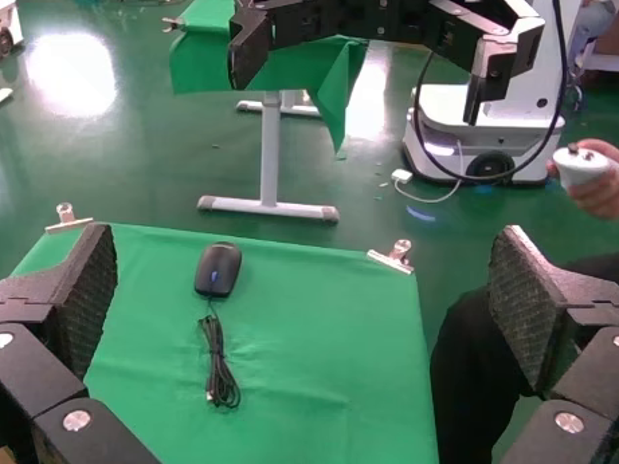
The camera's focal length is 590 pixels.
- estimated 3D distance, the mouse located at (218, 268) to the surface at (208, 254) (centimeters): 4
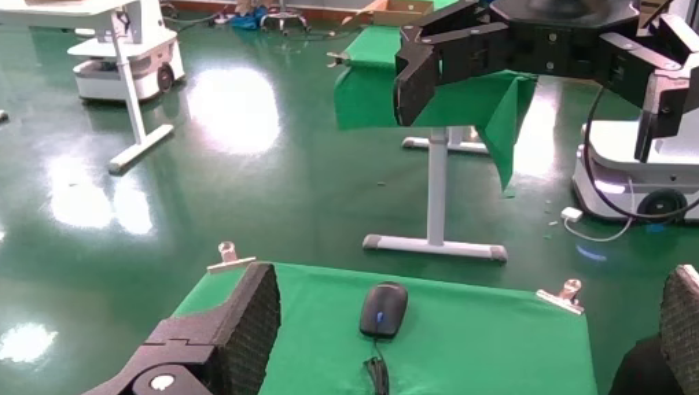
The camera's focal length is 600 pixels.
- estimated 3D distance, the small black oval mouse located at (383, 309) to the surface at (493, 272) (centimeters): 141
